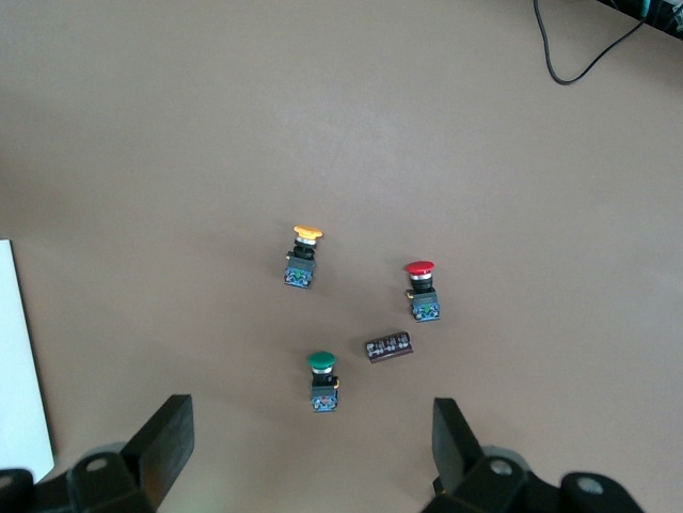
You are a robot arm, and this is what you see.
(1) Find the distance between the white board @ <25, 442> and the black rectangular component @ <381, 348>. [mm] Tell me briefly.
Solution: Somewhere around 525 millimeters.
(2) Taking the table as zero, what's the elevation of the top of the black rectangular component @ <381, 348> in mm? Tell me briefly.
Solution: Its top is 31 millimeters up.
